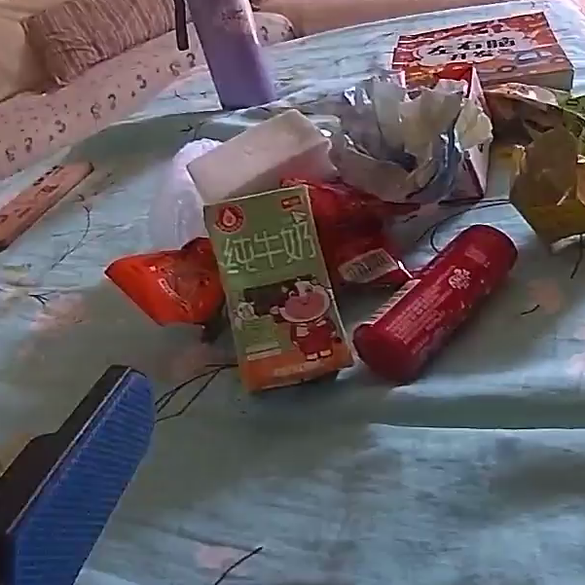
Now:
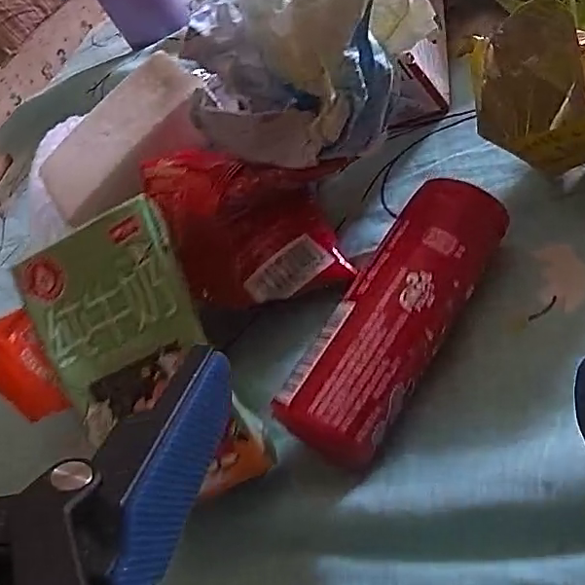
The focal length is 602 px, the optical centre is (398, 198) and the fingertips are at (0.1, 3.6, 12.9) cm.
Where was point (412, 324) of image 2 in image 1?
[454, 296]
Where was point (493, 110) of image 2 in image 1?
[519, 193]
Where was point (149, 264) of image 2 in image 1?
[304, 225]
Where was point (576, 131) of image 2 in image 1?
[571, 210]
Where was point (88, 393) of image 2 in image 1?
[241, 294]
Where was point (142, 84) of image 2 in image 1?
[281, 127]
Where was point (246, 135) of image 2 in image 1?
[365, 173]
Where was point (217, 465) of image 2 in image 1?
[317, 355]
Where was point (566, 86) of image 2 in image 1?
[565, 188]
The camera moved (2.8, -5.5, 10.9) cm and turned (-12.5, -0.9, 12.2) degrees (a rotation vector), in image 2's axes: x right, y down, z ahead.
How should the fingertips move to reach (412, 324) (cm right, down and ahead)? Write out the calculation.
In image 1: (454, 296)
Lens distortion: small
With the camera's turn undone = (454, 296) rotated by (12.5, 0.9, -12.2) degrees = (468, 150)
Shift in y = 150 − 324 = -174 px
Pixels from centre = 150 − 198 = -48 px
Depth = (focal length × move down − pixels from centre × move ahead) ÷ shift = (602 × (-5.5) − (-48) × 10.9) ÷ (-174) = (-3311 − (-523.2)) ÷ (-174) = -2787.8 ÷ (-174) = 16.0 cm
Right of the camera = (x − centre x) × depth ÷ focal length = (412 − 398) × 16.0 ÷ 602 = 0.4 cm
Down from the camera = (y − centre y) × depth ÷ focal length = (324 − 198) × 16.0 ÷ 602 = 3.3 cm
Offset = (right, down, depth) − fingertips = (0.4, 3.3, 16.0) − (0.1, 3.6, 12.9) = (0.3, -0.3, 3.1) cm
Between the fingers? no
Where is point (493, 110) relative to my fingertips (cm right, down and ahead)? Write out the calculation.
In image 1: (519, 193)
Lens distortion: small
With the camera's turn undone = (519, 193) rotated by (12.5, 0.9, -12.2) degrees = (515, 32)
Shift in y = 32 − 110 = -78 px
Pixels from centre = 32 − 198 = -166 px
Depth = (focal length × move down − pixels from centre × move ahead) ÷ shift = (602 × (-5.5) − (-166) × 10.9) ÷ (-78) = (-3311 − (-1809.4)) ÷ (-78) = -1501.6 ÷ (-78) = 19.3 cm
Right of the camera = (x − centre x) × depth ÷ focal length = (493 − 398) × 19.3 ÷ 602 = 3.0 cm
Down from the camera = (y − centre y) × depth ÷ focal length = (110 − 198) × 19.3 ÷ 602 = -2.8 cm
Offset = (right, down, depth) − fingertips = (3.0, -2.8, 19.3) − (0.1, 3.6, 12.9) = (2.9, -6.4, 6.4) cm
Between the fingers? no
